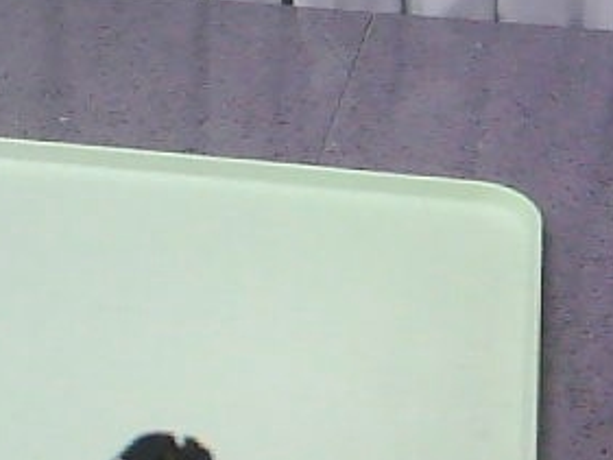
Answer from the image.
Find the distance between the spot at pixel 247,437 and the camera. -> 16.7in
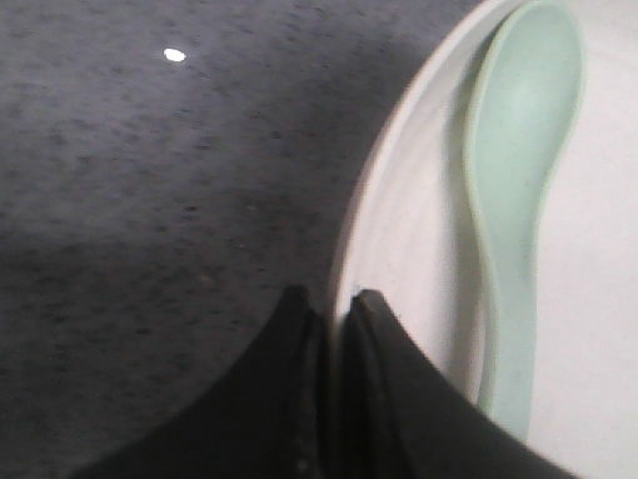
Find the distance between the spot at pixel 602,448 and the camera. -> 7.6in
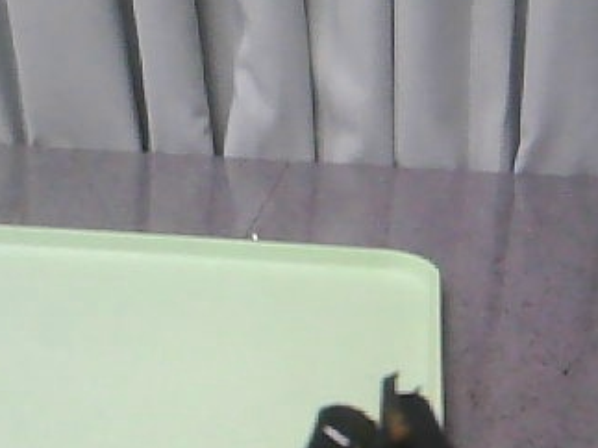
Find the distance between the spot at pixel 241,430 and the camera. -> 14.7in
